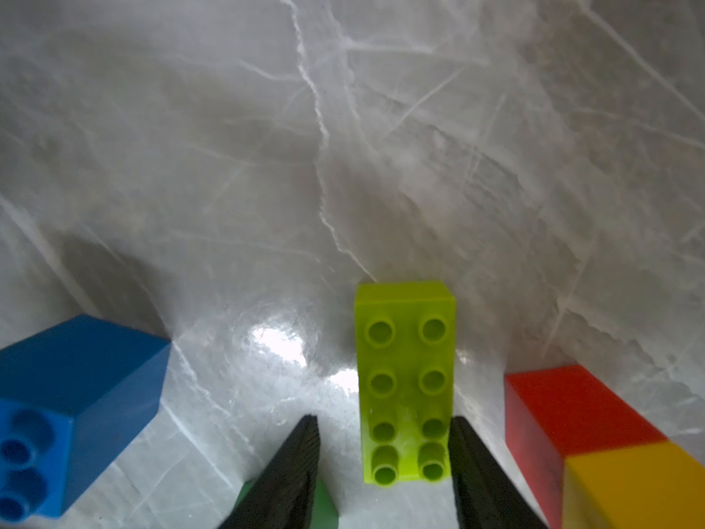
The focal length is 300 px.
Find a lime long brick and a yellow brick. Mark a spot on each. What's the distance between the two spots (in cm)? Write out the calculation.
Lime long brick: pixel (403, 313), depth ~ 9.1 cm
Yellow brick: pixel (641, 487), depth ~ 7.3 cm
Difference across the image ~ 6.8 cm
Depth difference = 9.1 - 7.3 = 1.8 cm
Total distance = sqrt(difference across the image**2 + depth difference**2) = sqrt(6.8**2 + 1.8**2) = 7.0 cm
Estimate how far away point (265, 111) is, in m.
0.095
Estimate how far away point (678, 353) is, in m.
0.123
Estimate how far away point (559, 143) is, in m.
0.102
